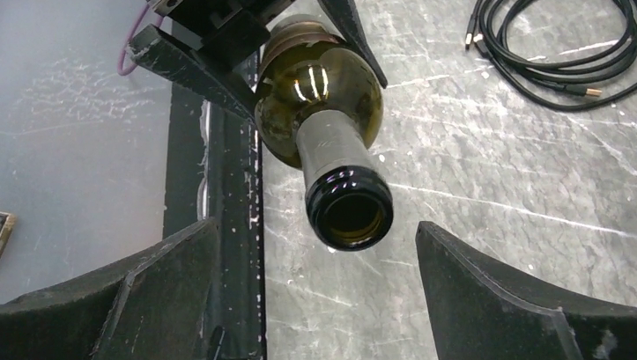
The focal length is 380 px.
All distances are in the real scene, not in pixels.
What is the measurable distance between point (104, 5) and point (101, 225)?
0.360 meters

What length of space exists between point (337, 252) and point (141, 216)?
23.7cm

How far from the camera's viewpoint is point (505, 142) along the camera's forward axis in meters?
0.373

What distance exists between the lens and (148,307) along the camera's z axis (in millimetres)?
96

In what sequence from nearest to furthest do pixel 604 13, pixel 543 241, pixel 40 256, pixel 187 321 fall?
1. pixel 187 321
2. pixel 543 241
3. pixel 604 13
4. pixel 40 256

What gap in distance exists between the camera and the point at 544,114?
37.2 centimetres

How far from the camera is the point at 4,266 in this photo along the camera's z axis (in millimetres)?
478

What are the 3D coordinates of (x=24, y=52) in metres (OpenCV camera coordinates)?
(-0.465, -0.202, 0.614)

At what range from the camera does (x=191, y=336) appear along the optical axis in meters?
0.126

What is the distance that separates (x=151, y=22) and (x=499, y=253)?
0.546 meters

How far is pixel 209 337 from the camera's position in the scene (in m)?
0.381

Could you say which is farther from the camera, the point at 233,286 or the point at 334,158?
the point at 233,286

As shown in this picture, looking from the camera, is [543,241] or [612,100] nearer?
[543,241]

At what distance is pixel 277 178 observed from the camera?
0.425m

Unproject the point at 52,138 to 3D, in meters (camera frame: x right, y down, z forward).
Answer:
(-0.366, -0.057, 0.532)

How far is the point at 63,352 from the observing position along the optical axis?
67 mm

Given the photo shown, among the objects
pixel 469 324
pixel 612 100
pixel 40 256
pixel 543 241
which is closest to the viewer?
pixel 469 324

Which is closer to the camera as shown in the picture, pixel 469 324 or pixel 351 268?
pixel 469 324

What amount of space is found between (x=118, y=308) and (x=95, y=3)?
67.8 centimetres

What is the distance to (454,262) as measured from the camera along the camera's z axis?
0.101 meters

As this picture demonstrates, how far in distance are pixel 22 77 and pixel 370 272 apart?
606 mm

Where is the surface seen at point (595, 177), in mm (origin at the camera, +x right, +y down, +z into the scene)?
(255, -2, 342)

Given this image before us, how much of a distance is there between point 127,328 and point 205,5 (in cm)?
19.9
